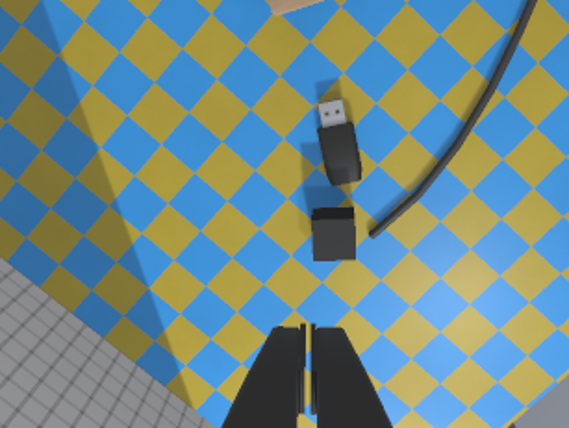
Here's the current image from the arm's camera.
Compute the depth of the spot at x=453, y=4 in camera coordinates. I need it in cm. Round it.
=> About 31 centimeters
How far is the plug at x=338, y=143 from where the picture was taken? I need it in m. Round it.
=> About 0.32 meters
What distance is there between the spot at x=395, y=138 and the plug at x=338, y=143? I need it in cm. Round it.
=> About 3 centimeters
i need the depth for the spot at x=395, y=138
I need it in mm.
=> About 327 millimeters
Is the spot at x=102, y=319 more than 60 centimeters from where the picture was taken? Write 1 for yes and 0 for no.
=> 0
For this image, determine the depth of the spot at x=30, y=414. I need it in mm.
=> About 422 millimeters
